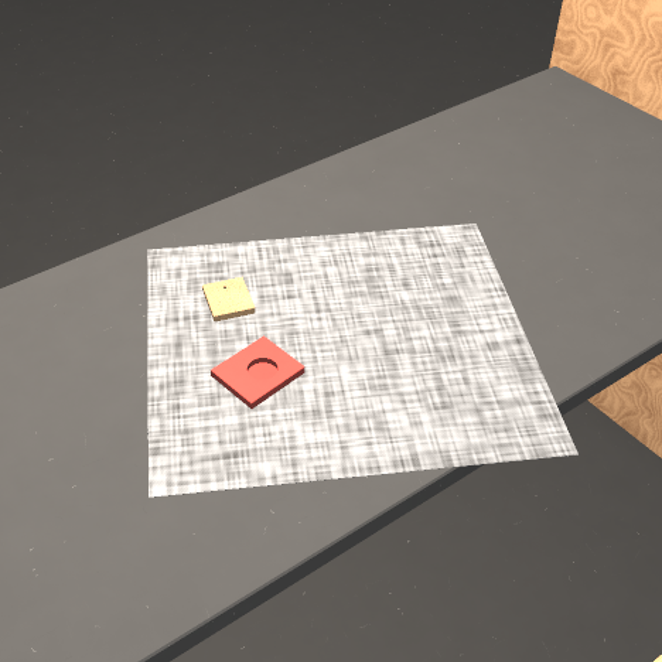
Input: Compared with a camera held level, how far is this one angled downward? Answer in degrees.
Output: 43
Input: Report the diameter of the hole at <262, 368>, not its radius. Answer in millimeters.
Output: 35
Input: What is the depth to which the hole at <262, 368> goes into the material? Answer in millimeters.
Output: 8
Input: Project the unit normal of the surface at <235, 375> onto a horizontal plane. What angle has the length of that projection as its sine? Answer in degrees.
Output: 0
